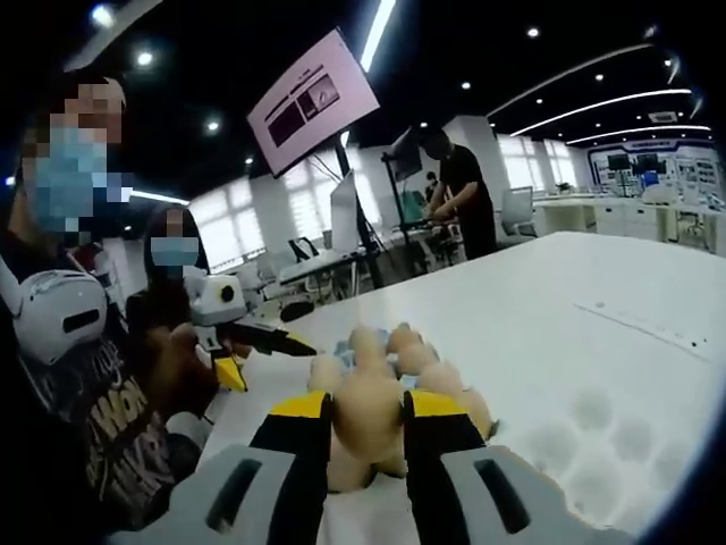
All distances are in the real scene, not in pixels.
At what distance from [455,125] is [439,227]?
279.8 centimetres

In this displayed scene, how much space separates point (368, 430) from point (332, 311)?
528 mm

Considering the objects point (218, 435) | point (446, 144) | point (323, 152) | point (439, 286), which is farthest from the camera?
point (323, 152)

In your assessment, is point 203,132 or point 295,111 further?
point 203,132

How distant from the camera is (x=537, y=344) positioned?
248 millimetres

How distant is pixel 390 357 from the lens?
0.266m

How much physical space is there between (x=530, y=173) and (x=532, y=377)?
5.901 metres

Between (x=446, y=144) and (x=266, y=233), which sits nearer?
(x=446, y=144)

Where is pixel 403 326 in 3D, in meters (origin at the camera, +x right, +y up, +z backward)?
(0.055, -0.069, -0.354)

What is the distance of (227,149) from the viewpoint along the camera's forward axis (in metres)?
3.002

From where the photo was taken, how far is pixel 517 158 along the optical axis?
13.324 feet

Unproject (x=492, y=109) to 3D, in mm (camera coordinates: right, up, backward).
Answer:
(2352, 3183, -3147)

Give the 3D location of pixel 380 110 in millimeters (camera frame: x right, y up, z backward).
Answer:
(40, 486, -560)

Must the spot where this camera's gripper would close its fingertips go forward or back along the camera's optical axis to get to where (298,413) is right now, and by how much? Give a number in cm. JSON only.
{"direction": "back", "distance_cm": 4.8}

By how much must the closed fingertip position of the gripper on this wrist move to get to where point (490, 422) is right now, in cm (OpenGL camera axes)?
(8.4, -5.4, -1.4)

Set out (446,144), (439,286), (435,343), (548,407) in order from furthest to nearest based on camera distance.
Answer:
(446,144) → (439,286) → (435,343) → (548,407)

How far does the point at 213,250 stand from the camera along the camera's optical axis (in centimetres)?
398.3

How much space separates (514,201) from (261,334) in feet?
7.934

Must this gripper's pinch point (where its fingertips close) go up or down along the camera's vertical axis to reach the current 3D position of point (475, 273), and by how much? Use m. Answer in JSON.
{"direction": "up", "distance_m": 0.075}

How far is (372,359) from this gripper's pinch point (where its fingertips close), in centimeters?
12.2

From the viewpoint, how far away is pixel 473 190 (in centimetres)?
176.8

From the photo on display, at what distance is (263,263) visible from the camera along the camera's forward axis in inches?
158.80

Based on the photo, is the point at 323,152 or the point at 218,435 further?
the point at 323,152

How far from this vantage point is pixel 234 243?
13.323ft

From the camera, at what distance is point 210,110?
1965 mm

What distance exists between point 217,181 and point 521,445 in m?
5.186

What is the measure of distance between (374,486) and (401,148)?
1979mm
